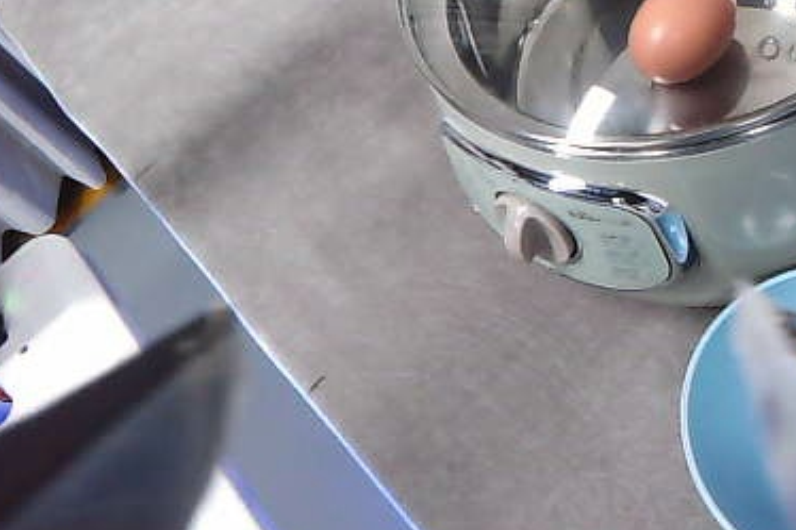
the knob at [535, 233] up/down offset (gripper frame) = down by 100 mm
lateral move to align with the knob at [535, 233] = right by 16 mm
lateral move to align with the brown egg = right by 85 mm
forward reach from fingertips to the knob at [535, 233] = 231 mm
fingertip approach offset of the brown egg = 305 mm
